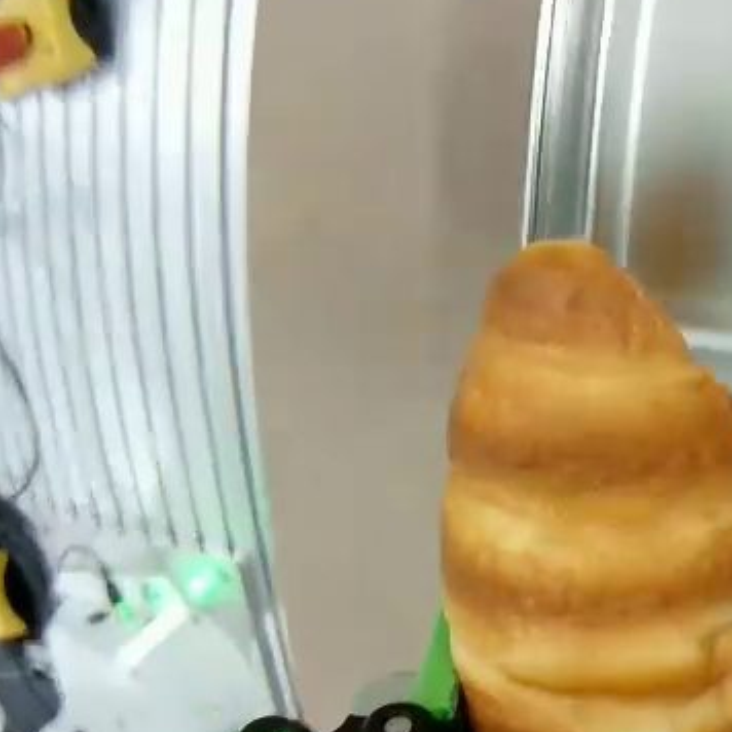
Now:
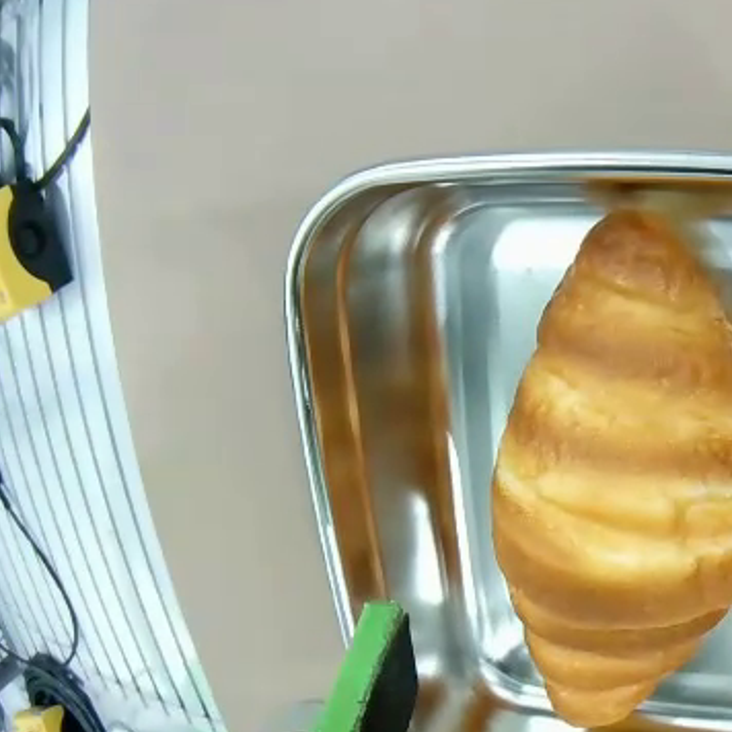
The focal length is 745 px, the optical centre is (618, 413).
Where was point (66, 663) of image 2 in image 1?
[15, 498]
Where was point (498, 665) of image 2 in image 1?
hidden
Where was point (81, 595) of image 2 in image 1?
[50, 412]
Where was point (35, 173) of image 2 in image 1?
out of view
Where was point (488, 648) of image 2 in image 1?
hidden
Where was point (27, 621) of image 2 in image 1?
out of view
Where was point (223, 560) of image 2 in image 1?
[326, 216]
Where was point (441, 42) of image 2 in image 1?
out of view
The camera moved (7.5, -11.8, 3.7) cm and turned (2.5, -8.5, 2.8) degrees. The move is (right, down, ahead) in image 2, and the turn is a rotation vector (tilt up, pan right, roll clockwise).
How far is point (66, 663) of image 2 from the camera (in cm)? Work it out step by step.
Same point in image 1: (15, 498)
Lens distortion: too large to triangulate
Depth ~ 56.1 cm
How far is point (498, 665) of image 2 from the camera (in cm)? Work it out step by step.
Same point in image 1: hidden, so can't triangulate
Depth ~ 23.2 cm
